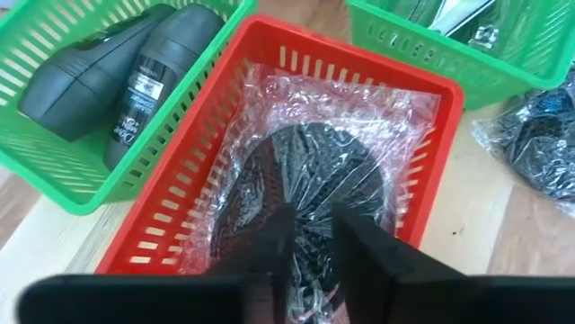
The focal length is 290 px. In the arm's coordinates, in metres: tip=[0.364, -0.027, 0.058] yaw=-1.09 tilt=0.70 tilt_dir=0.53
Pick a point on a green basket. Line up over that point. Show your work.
Green basket: pixel (58, 165)
Where the gripper would land: (311, 236)
Error right in the image ≈ -0.132 m
Error up in the image ≈ 0.032 m
Image right, in the arm's axes = (cos(yaw), sin(yaw)) = (cos(-1.09), sin(-1.09)) = (0.462, -0.887)
Image up, in the arm's axes = (-sin(yaw), cos(yaw)) = (0.887, 0.462)
Move = error right * image right + error up * image up = -0.132 * (0.462, -0.887) + 0.032 * (0.887, 0.462) = (-0.033, 0.132) m
Goal = tip + move = (0.364, -0.027) + (-0.033, 0.132) = (0.331, 0.105) m
Distance to move = sqrt((-0.033)^2 + 0.132^2) = 0.136 m
Lined up before moving (within 0.02 m)? 0.136 >= 0.02, so no
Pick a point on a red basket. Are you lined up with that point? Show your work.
Red basket: pixel (268, 41)
Where the gripper would land: (311, 236)
Error right in the image ≈ -0.022 m
Error up in the image ≈ 0.095 m
Image right, in the arm's axes = (cos(yaw), sin(yaw)) = (cos(-1.09), sin(-1.09)) = (0.462, -0.887)
Image up, in the arm's axes = (-sin(yaw), cos(yaw)) = (0.887, 0.462)
Move = error right * image right + error up * image up = -0.022 * (0.462, -0.887) + 0.095 * (0.887, 0.462) = (0.074, 0.063) m
Goal = tip + move = (0.364, -0.027) + (0.074, 0.063) = (0.438, 0.036) m
Distance to move = sqrt(0.074^2 + 0.063^2) = 0.097 m
Lined up (within 0.02 m)? 0.097 >= 0.02, so no
